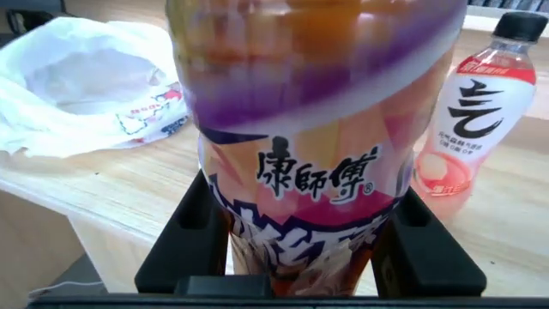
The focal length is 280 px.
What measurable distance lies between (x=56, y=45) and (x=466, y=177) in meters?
0.649

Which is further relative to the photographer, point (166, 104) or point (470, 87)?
point (166, 104)

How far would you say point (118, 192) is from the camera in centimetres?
35.0

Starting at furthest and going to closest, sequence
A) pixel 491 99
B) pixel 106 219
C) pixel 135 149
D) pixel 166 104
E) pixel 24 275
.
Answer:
pixel 24 275 > pixel 166 104 > pixel 135 149 > pixel 106 219 > pixel 491 99

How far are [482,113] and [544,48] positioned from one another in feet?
1.279

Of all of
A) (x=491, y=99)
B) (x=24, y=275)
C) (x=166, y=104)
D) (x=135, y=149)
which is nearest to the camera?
(x=491, y=99)

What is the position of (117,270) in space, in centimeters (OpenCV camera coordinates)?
(-17.2, 13.0, 30.8)

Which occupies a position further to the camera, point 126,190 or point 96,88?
point 96,88

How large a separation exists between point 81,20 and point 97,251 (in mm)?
429

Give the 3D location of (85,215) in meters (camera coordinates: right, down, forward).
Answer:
(-0.217, 0.071, 0.322)

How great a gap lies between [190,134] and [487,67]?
0.384 m

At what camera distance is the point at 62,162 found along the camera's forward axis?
0.385 m

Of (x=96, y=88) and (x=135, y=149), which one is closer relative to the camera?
(x=135, y=149)

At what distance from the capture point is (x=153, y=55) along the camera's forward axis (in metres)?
0.564

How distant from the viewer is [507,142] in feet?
1.502

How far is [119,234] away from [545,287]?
443 mm

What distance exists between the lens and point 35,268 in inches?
44.84

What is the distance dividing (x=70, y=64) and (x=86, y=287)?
1136 mm

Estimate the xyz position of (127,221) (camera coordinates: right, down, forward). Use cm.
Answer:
(-16.6, 7.7, 31.7)

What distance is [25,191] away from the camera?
1.130ft

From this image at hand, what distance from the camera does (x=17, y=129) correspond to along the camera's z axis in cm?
38.2

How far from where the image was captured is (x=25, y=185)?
0.354 m

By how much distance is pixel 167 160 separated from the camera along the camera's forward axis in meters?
0.400
